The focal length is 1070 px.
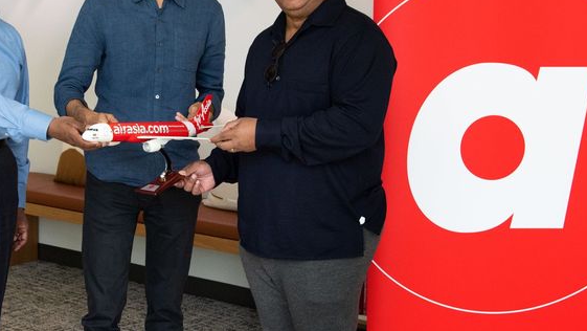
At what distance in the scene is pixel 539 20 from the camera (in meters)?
3.79

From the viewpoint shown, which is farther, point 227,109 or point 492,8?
point 227,109

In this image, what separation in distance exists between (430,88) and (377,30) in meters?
0.78

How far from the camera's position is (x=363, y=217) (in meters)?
3.06

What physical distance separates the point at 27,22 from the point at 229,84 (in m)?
1.60

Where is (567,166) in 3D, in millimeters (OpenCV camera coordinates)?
(941, 4, 3842)

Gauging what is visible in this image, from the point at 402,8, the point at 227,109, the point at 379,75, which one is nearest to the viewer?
the point at 379,75

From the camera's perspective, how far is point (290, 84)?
3052 millimetres

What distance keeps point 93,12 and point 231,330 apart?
2.44 metres

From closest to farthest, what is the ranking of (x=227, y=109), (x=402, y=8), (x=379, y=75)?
(x=379, y=75)
(x=402, y=8)
(x=227, y=109)

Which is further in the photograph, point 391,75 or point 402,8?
point 402,8

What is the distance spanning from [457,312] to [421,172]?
0.52 meters

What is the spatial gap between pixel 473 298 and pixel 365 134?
3.77ft

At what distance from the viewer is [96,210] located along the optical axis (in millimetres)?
3449

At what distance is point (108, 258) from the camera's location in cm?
346

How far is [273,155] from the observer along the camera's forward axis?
3066mm

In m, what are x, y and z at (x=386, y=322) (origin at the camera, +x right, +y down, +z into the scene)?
(0.33, 0.56, 3.85)

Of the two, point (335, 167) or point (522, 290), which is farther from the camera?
point (522, 290)

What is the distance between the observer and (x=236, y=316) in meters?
5.71

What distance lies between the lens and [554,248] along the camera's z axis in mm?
3875

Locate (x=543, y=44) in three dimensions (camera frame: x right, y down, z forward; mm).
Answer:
(846, -410, 3796)

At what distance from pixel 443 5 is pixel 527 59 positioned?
34 cm

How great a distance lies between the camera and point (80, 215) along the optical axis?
235 inches
